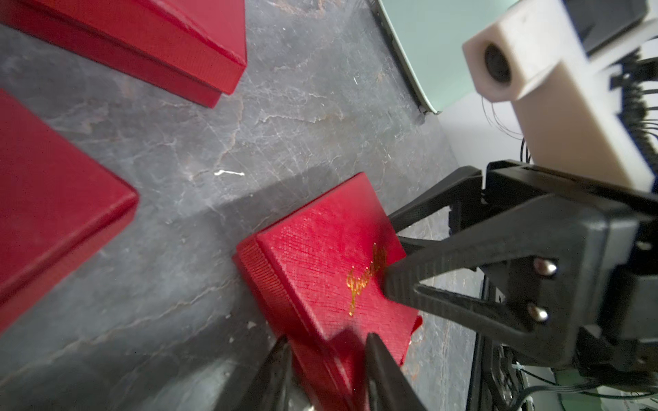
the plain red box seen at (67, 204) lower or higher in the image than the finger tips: Higher.
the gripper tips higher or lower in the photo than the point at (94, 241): Lower.
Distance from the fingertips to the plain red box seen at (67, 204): 88 millimeters.
